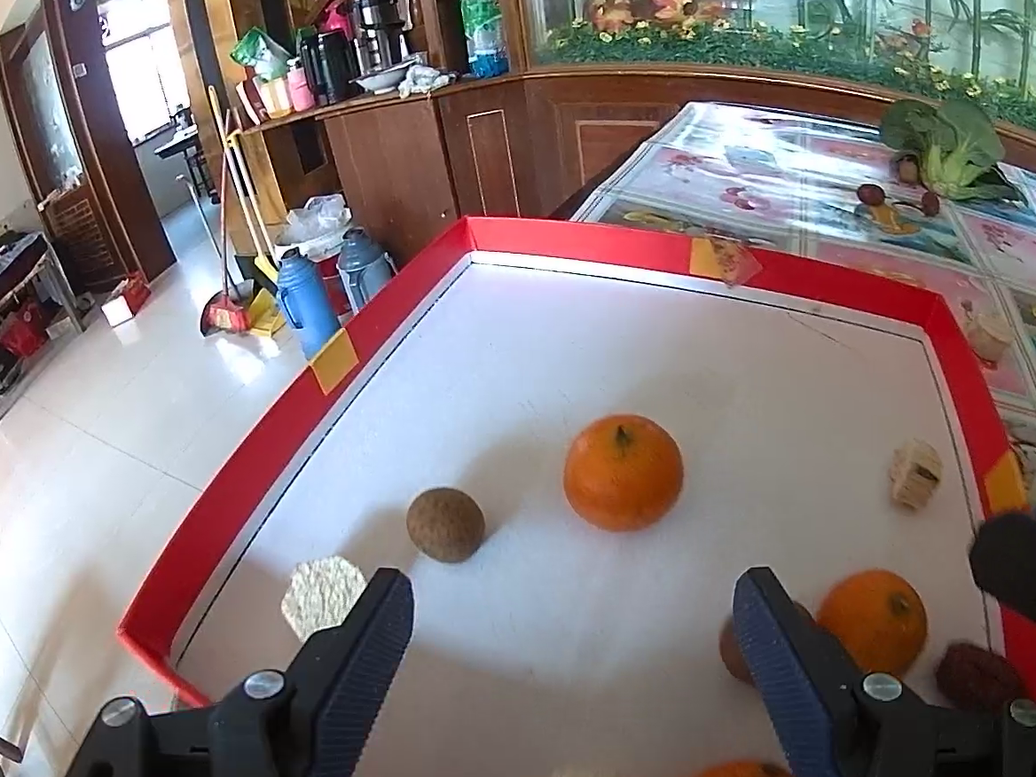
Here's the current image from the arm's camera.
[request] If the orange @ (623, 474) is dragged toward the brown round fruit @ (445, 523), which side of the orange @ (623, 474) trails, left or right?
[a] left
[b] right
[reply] b
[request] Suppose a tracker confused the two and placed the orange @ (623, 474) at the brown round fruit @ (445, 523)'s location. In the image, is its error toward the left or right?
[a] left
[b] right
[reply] a
